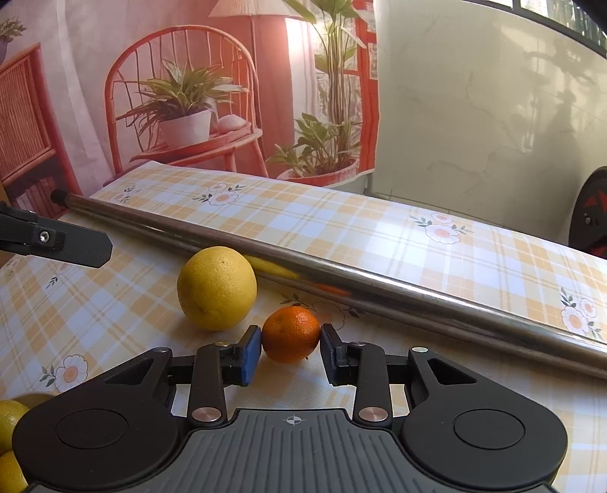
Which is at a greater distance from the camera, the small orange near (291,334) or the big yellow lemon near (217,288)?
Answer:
big yellow lemon
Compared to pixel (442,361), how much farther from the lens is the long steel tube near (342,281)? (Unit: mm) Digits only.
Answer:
113
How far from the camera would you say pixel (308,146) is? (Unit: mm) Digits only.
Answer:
875
